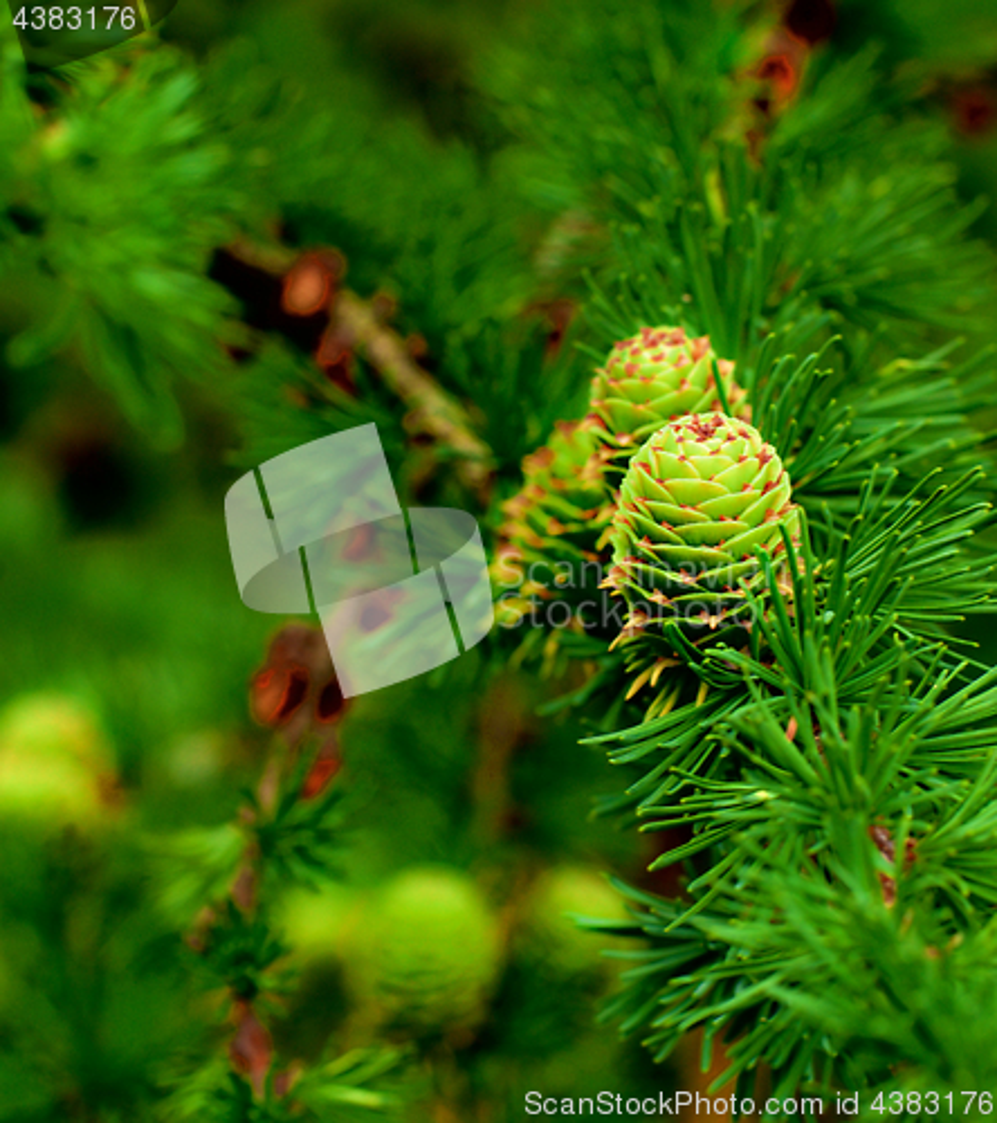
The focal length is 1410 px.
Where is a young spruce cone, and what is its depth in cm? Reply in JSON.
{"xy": [697, 531], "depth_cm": 14.4}
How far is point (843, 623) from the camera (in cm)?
14.1
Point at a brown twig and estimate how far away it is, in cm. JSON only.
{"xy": [380, 355], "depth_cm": 20.1}
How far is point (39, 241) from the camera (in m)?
0.178
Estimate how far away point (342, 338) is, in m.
0.207
